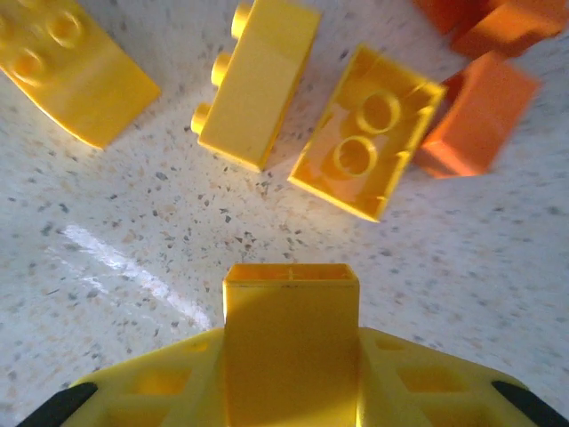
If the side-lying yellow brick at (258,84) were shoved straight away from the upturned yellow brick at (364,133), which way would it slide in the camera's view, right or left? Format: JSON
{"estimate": "left"}
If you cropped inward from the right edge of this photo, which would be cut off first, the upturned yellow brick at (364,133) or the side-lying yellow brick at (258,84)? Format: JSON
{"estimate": "the upturned yellow brick"}
